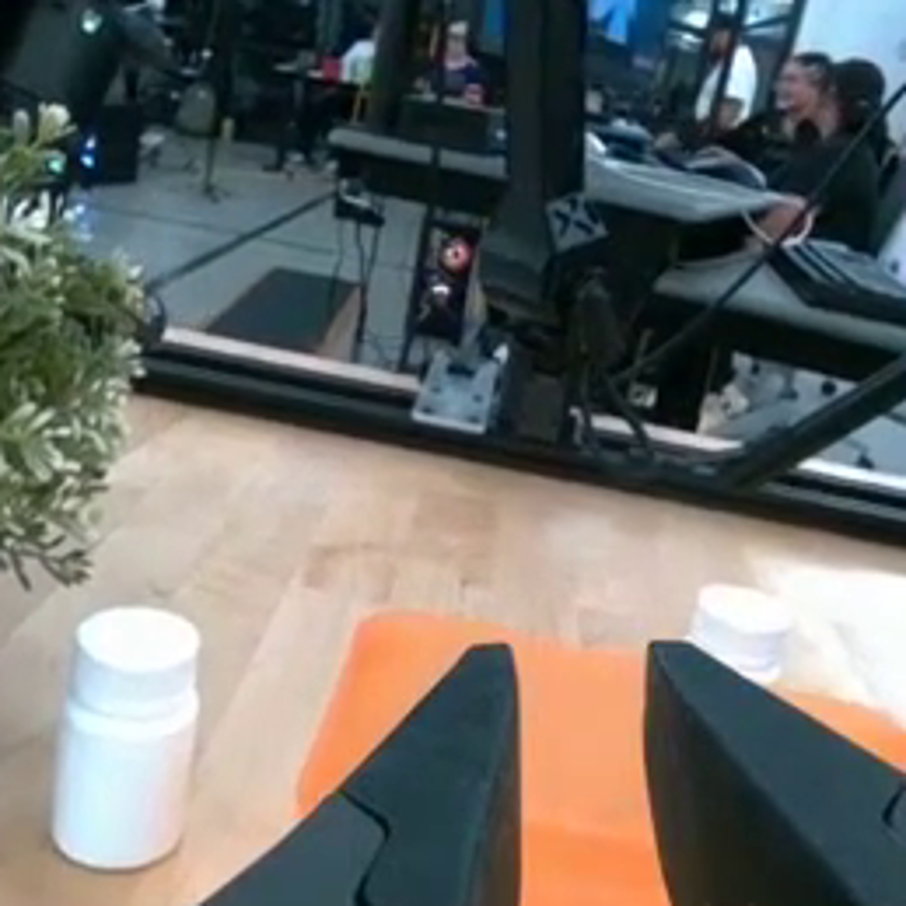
Judging by the image, how wide do you think the bottle near (x=134, y=708) is, in centimeters? Tell me briefly.

3.7cm

How far is the bottle near (x=134, y=708) from where the picture was taken, in centimeters? Answer in a sentence.

That's 31.4cm.

